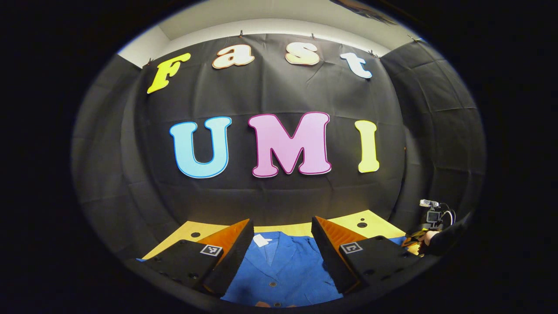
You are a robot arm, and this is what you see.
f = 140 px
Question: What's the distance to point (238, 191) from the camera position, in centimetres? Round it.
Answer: 64 centimetres

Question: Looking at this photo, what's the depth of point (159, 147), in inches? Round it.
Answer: 22 inches

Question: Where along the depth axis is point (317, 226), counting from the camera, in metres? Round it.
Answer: 0.12 metres

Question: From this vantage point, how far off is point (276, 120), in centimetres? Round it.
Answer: 58 centimetres

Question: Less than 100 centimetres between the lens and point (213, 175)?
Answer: yes

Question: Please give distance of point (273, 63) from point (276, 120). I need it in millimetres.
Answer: 353 millimetres

